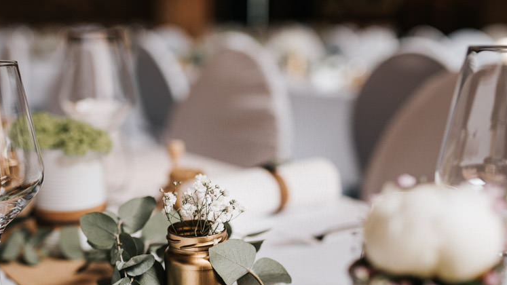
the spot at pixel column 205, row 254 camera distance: 64.4 cm
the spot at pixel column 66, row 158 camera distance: 86.5 cm
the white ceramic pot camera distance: 87.6 cm
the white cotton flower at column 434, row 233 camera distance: 48.4 cm
